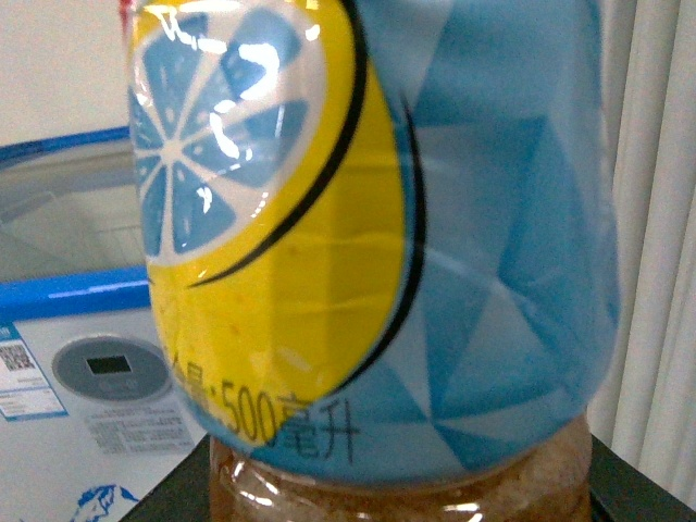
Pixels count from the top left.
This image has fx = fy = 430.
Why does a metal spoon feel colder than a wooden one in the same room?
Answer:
Metal conducts heat away from your hand faster than wood does.
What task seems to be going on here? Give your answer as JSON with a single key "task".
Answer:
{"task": "picking up or moving a bottled drink near a freezer-like appliance"}
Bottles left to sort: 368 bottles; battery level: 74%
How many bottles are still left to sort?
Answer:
368 bottles
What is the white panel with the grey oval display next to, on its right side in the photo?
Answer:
The bottle close to the camera
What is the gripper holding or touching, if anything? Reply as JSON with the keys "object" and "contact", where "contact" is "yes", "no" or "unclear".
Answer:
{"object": "bottle with a blue and yellow label", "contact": "unclear"}
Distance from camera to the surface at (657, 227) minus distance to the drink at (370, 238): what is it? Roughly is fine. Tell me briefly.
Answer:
It's 0.30 m farther away.
